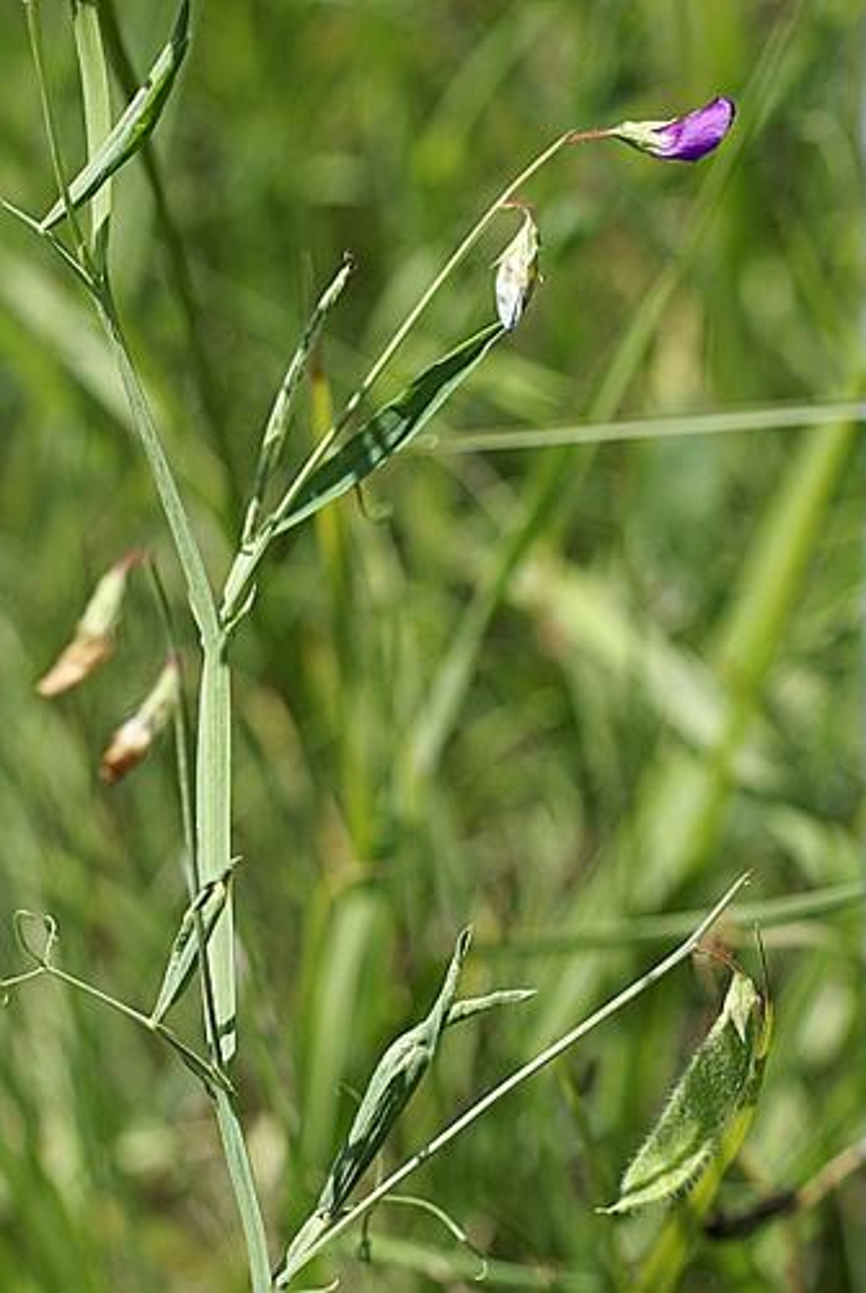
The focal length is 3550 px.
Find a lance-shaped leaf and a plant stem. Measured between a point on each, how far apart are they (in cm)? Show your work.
Lance-shaped leaf: pixel (391, 1100), depth ≈ 36.8 cm
Plant stem: pixel (378, 368), depth ≈ 37.3 cm
Offset across the image ≈ 7.6 cm
Depth offset = 37.3 - 36.8 = 0.5 cm
Total distance = √(offset across the image² + depth offset²) = √(7.6² + 0.5²) = 7.6 cm
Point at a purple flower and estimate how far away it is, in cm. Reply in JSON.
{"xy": [681, 133], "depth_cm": 37.2}
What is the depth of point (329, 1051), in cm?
53.4
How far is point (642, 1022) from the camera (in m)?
0.548
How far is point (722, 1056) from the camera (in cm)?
37.9
